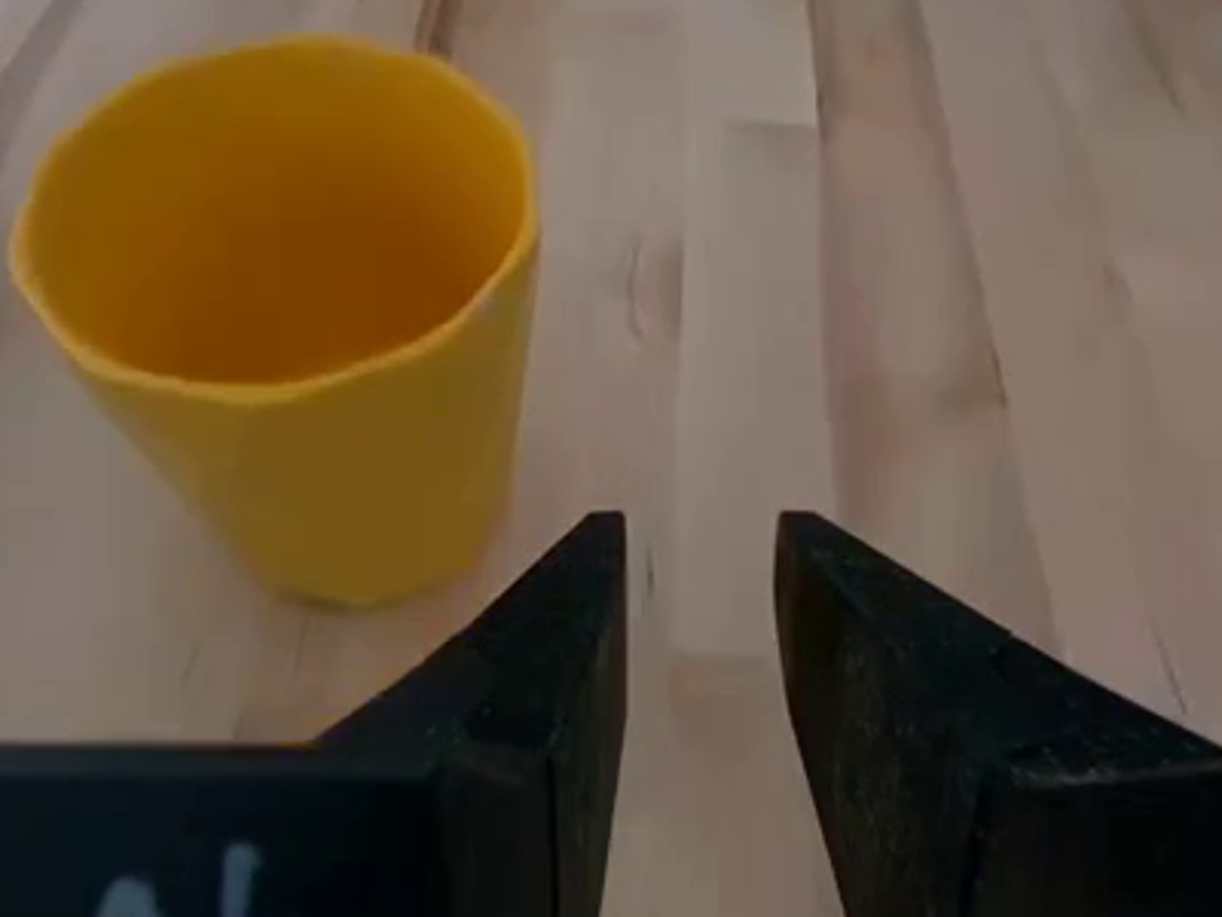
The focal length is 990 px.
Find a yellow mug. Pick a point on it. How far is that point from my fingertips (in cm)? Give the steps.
Where the fingertips would meet: pixel (719, 567), depth ≈ 11.0 cm
Yellow mug: pixel (276, 233), depth ≈ 21.0 cm
Forward = object depth - fingertip depth = 21.0 - 11.0 = 10.0 cm
Right of the fingertips ≈ -8.5 cm
Down from the fingertips ≈ -5.3 cm
Straight-line distance = sqrt(forward^2 + right^2 + down^2) = sqrt(10.0^2 + (-8.5)^2 + (-5.3)^2) = 14.2 cm
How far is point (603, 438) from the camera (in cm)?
25.8
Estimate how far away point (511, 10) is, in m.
0.371
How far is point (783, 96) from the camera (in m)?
0.349
